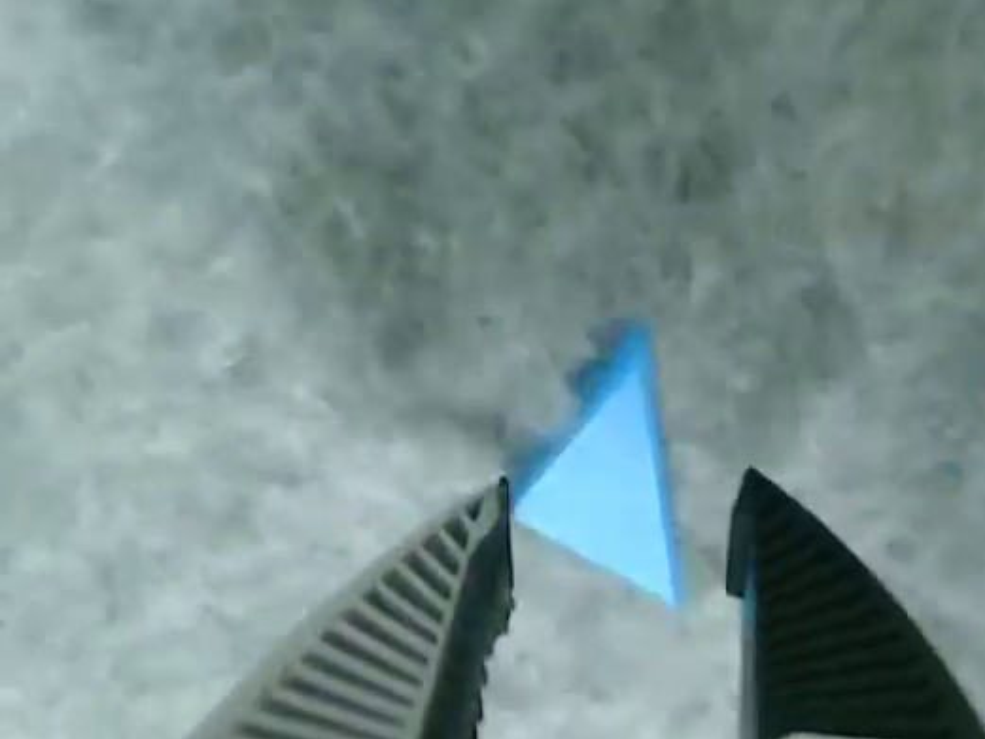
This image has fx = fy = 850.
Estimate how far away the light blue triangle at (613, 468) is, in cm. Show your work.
Actual size: about 2.4 cm
Edges: (511, 482), (668, 461)
Size in the image = sqrt((668 - 511)^2 + (482 - 461)^2) = 158 px
Distance from the camera = focal length * actual size / size in the image = 850 * 2.4 / 158 = 12.9 cm
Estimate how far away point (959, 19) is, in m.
0.10
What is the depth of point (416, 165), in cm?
10.6
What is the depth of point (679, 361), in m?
0.12
